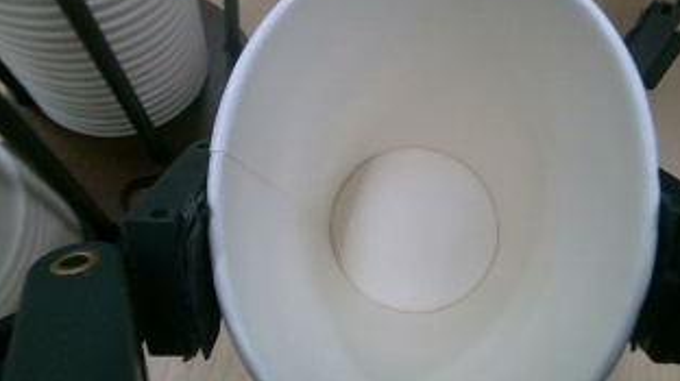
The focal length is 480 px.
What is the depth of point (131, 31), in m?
0.159
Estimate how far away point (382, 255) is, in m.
0.129
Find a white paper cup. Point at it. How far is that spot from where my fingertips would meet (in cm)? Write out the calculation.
Where the fingertips would meet: pixel (397, 165), depth ≈ 11.2 cm
White paper cup: pixel (434, 190), depth ≈ 13.1 cm
Ahead = object depth - fingertip depth = 13.1 - 11.2 = 1.9 cm
Right of the fingertips ≈ 1.2 cm
Down from the fingertips ≈ 0.7 cm
Distance = sqrt(ahead^2 + right^2 + down^2) = sqrt(1.9^2 + 1.2^2 + 0.7^2) = 2.4 cm
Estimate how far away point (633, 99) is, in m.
0.069
